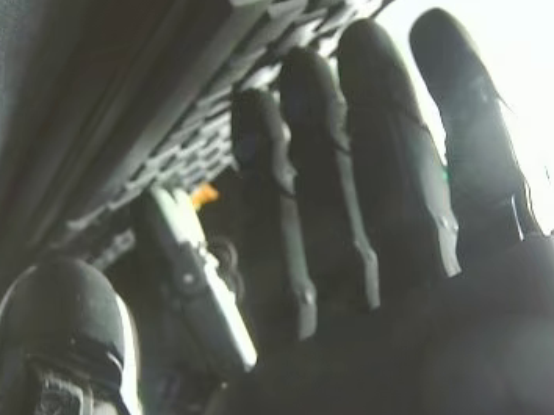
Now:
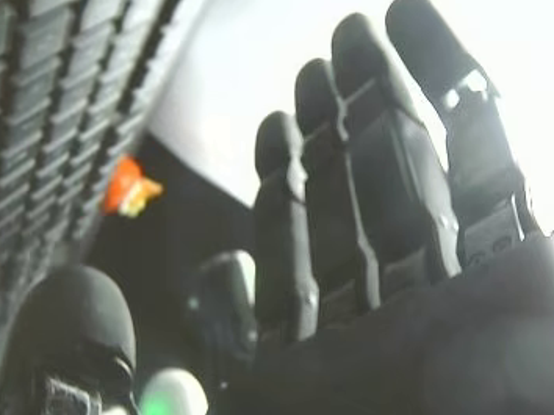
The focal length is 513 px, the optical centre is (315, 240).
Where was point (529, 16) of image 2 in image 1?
out of view
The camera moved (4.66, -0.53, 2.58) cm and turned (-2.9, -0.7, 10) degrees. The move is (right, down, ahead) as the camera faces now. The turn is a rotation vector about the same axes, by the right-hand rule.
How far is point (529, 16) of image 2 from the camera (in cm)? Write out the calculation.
Same point in image 1: out of view, so can't triangulate
Depth ≈ 39.2 cm
